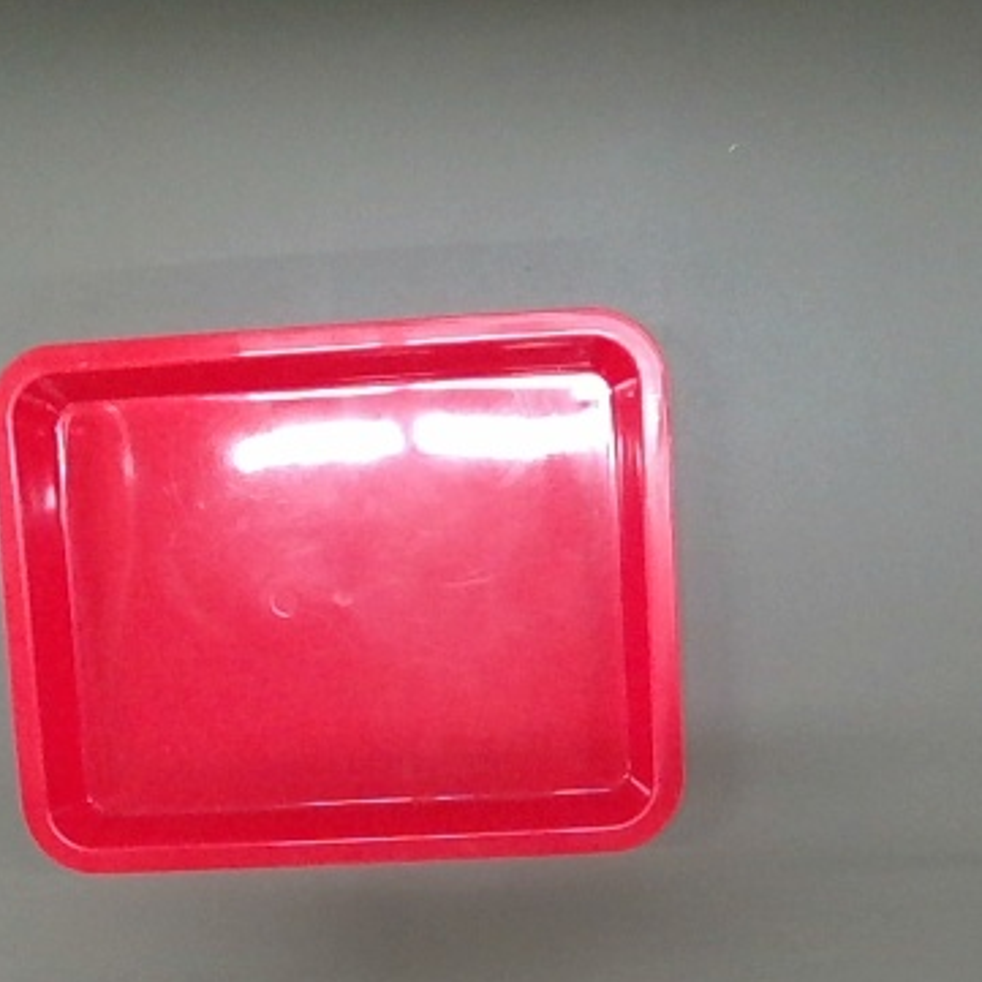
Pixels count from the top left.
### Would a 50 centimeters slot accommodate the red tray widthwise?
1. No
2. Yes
2

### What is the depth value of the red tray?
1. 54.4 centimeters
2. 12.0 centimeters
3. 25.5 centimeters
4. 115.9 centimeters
1

